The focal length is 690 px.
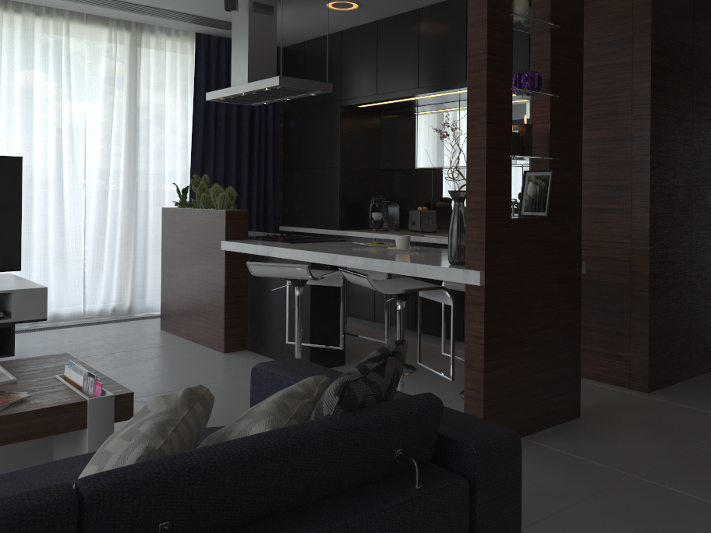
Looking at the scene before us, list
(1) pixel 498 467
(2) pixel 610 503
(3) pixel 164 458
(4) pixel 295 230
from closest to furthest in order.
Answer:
1. (3) pixel 164 458
2. (1) pixel 498 467
3. (2) pixel 610 503
4. (4) pixel 295 230

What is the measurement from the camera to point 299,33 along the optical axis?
20.0 feet

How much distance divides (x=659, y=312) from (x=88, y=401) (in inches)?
118

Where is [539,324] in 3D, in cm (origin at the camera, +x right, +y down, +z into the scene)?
(84, 26, 319)

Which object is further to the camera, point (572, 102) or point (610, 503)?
point (572, 102)

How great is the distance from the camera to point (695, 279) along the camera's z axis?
13.6 ft

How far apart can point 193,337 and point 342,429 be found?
380 cm

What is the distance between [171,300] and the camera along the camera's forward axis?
5.35 m

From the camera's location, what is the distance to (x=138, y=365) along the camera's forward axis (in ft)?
14.4

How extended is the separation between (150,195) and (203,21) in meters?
1.61

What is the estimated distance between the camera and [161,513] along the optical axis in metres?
1.23

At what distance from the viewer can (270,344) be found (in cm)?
460

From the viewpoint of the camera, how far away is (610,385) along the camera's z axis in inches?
158

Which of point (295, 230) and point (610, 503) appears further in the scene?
point (295, 230)

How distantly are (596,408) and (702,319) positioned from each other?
1178 millimetres

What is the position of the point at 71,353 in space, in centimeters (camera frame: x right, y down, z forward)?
(-189, 57, 470)

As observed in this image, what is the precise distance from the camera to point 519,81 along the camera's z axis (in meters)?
3.02

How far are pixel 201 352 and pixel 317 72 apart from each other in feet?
9.56

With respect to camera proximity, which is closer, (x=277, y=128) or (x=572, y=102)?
(x=572, y=102)

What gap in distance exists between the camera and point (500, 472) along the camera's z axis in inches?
66.1

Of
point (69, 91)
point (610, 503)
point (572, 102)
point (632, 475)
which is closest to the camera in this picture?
point (610, 503)

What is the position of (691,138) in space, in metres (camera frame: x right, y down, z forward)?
(2.00, -0.76, 4.02)

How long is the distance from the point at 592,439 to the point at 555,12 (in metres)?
1.95
